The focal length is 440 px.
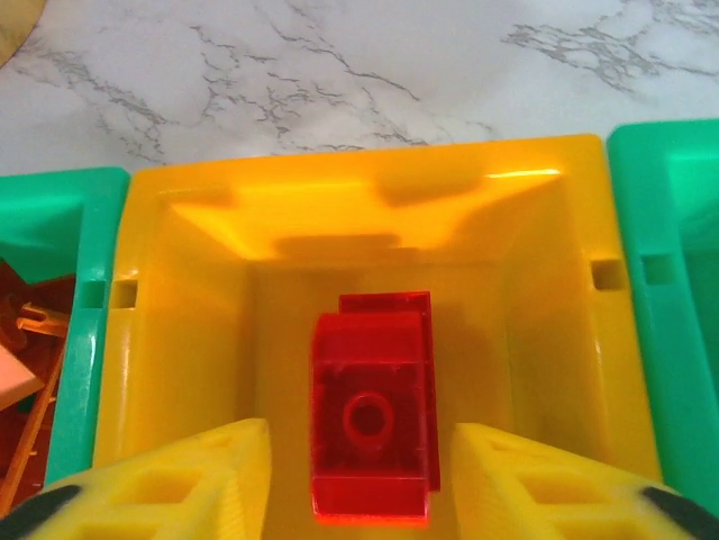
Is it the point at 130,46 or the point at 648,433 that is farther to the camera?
the point at 130,46

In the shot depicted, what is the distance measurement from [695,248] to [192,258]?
0.580 ft

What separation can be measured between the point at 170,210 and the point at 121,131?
130 millimetres

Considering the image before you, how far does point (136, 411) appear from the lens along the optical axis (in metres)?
0.101

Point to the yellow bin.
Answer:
(371,186)

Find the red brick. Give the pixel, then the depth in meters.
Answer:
[371,416], 0.123 meters

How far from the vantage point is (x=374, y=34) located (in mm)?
207

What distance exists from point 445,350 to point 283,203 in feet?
0.292

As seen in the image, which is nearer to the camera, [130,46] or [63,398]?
[63,398]

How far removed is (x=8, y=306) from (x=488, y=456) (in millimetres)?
161

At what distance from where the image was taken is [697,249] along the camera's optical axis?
0.163 metres

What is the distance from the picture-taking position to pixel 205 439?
0.263 ft

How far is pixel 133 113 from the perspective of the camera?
21.3 centimetres

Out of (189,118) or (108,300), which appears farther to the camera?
(189,118)

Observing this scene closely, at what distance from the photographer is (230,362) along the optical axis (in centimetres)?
14.9

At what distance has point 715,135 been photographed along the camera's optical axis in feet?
0.321

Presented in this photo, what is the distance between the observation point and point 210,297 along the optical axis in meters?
0.135

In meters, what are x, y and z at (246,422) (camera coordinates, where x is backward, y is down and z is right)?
(-0.087, 0.029, -0.022)

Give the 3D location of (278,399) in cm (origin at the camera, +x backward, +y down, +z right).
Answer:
(-17.2, 4.9, -3.2)
